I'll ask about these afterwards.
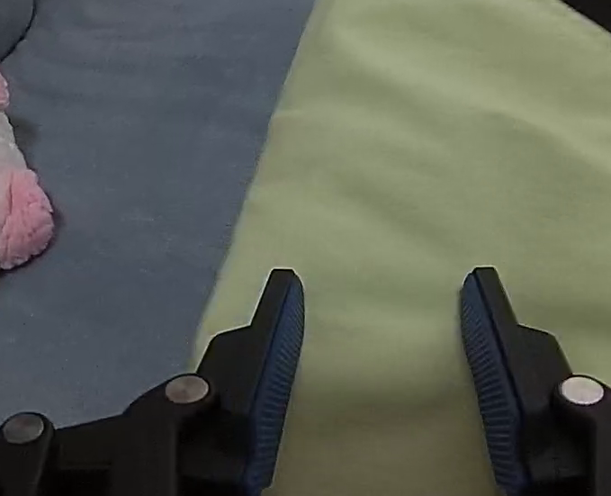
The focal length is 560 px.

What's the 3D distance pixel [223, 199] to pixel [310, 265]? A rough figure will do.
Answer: 0.23 m
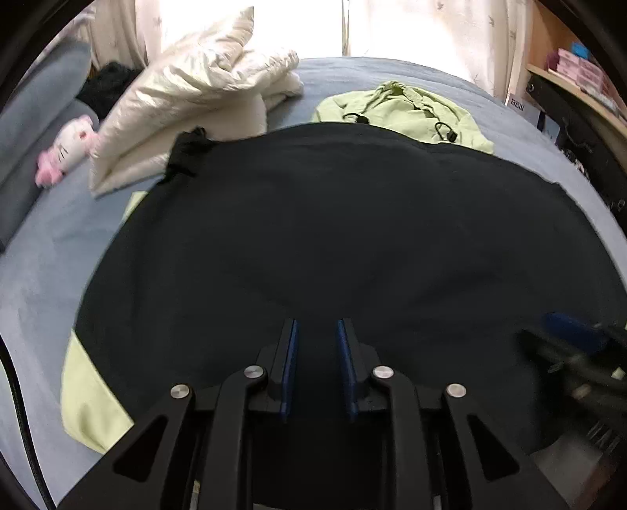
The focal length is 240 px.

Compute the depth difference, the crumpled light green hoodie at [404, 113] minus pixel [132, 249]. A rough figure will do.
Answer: 0.15 m
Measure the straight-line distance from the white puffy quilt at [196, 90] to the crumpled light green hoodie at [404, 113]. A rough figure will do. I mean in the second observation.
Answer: 0.28 m
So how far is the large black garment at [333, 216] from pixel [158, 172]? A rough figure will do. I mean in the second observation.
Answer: 0.23 m
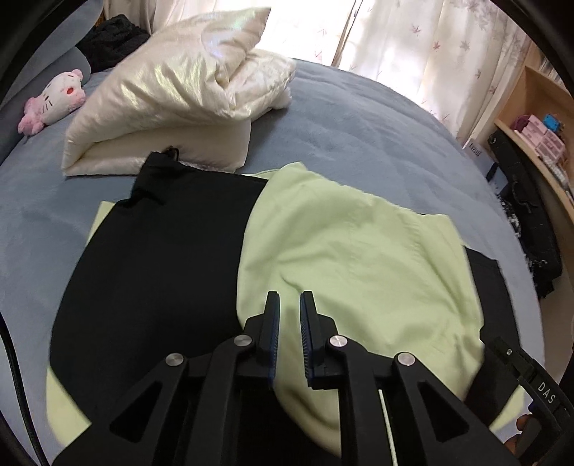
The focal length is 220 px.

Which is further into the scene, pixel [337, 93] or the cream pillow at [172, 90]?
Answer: pixel [337, 93]
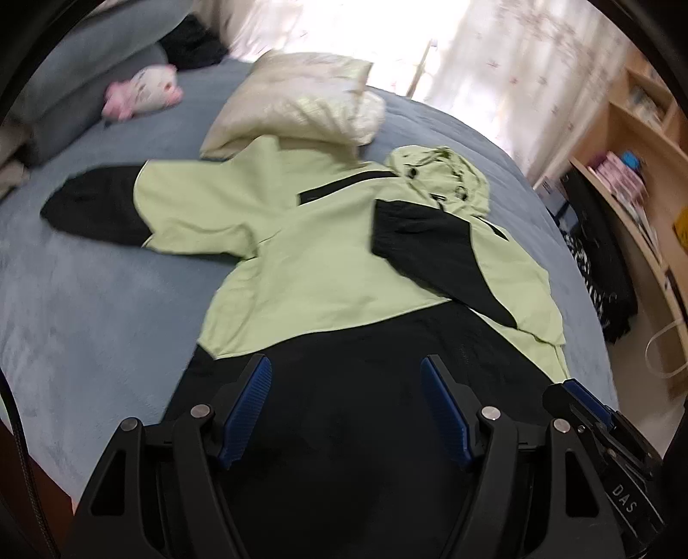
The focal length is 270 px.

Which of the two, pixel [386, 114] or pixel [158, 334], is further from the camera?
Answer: pixel [386, 114]
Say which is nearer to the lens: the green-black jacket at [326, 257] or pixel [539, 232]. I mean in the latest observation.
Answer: the green-black jacket at [326, 257]
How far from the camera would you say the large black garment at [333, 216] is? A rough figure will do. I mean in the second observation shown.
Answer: 0.15 m
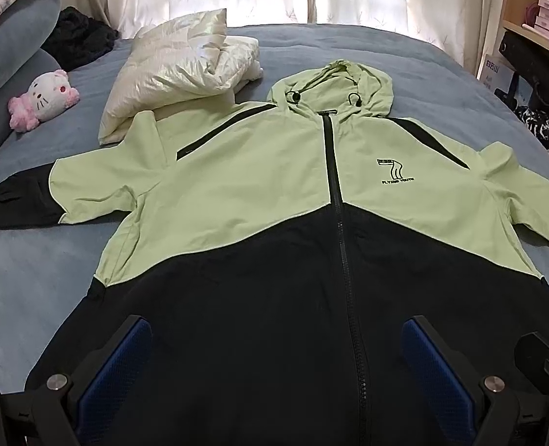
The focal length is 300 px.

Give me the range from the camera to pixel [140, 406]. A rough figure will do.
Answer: 0.20 m
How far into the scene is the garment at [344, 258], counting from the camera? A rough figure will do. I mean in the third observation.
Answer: 0.16 m
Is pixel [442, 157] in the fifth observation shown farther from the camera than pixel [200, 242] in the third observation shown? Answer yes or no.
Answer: yes
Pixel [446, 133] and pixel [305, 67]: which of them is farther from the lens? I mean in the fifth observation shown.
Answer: pixel [305, 67]
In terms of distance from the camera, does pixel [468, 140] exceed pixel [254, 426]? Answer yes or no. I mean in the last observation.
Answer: yes
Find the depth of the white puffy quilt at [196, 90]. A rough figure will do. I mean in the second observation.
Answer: 0.17 m
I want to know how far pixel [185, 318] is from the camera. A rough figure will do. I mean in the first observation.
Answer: 0.29 m
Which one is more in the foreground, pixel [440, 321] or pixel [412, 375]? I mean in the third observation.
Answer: pixel [412, 375]
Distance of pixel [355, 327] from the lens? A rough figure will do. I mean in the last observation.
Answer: 0.25 m
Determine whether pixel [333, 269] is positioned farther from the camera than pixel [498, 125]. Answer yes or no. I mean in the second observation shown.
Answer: no
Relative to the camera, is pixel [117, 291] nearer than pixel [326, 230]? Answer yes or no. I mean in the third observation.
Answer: yes
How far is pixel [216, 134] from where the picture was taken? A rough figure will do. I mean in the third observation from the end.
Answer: 0.19 m
